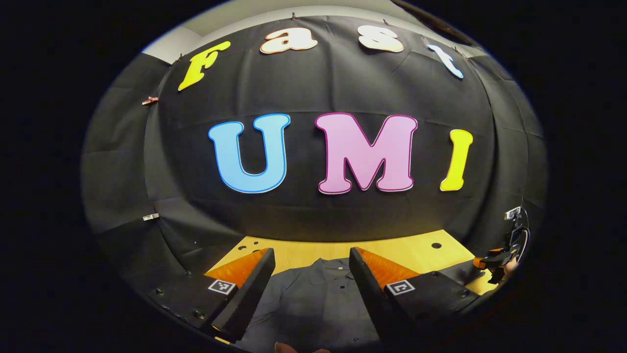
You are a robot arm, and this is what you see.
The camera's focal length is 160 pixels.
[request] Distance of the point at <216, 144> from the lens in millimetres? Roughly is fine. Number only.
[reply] 521
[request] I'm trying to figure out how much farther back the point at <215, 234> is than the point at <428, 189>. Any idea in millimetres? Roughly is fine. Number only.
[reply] 188
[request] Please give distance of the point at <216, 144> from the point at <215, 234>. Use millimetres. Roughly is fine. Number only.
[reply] 555
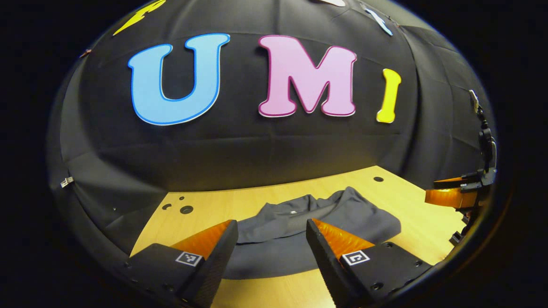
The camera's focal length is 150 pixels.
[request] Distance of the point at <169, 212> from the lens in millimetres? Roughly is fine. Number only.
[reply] 422
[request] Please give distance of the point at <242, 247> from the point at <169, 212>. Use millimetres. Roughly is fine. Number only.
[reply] 324
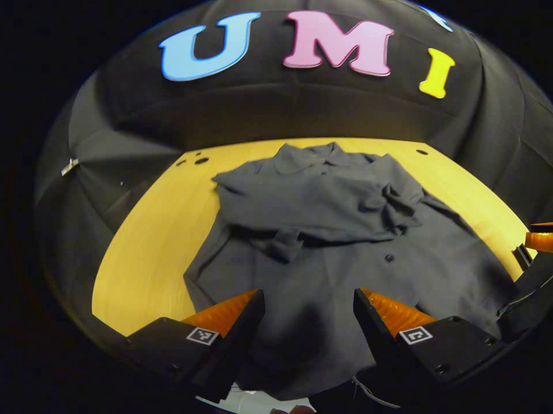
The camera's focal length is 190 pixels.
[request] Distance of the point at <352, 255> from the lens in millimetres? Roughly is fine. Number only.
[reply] 232
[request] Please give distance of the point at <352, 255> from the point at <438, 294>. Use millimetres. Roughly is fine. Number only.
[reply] 148
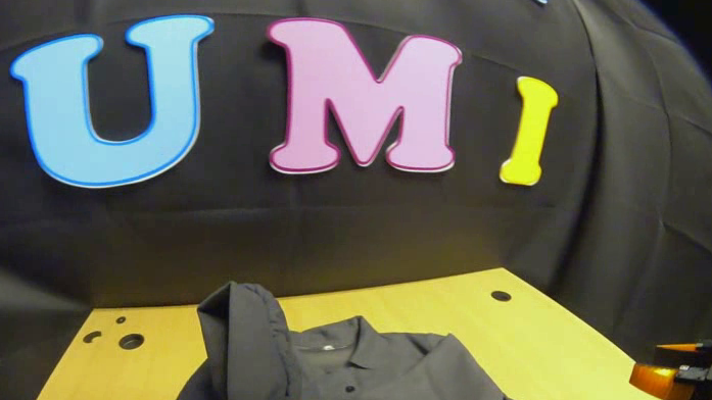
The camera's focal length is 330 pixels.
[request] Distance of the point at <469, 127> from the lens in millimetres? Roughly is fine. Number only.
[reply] 636
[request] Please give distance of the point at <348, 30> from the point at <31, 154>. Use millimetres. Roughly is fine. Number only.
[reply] 578
